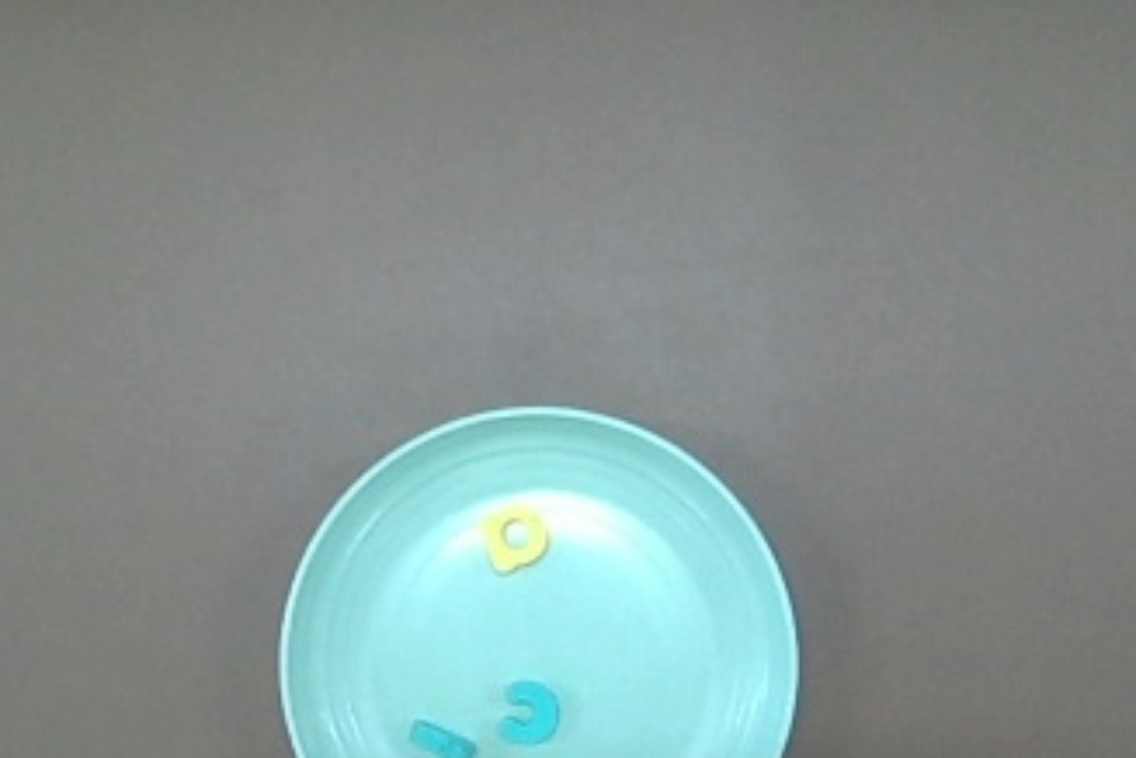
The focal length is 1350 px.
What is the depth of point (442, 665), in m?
0.535
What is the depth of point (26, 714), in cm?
55.0
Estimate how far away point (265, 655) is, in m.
0.545
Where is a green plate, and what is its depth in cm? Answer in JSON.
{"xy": [557, 554], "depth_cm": 53.2}
